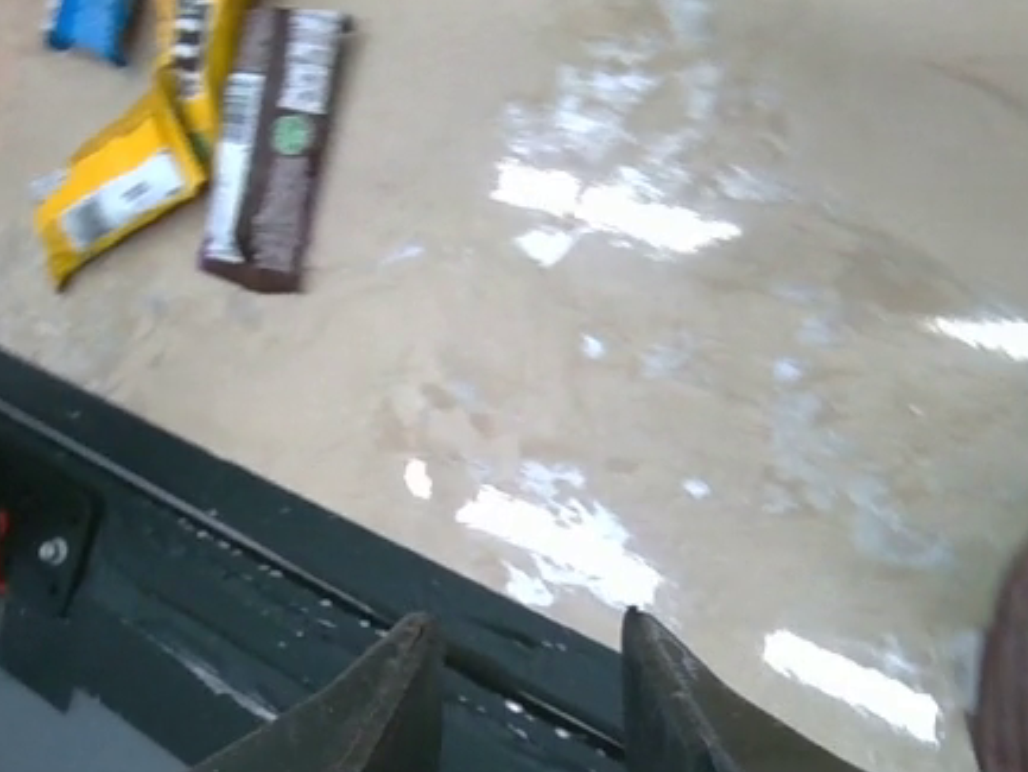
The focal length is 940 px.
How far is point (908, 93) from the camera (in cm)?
31.9
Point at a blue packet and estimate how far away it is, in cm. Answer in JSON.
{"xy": [93, 10], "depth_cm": 45.6}
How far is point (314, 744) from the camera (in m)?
0.09
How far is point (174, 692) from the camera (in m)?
0.46
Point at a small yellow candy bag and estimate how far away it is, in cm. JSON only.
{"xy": [134, 169], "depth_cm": 44.1}
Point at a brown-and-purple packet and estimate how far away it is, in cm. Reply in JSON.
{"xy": [283, 86], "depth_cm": 41.5}
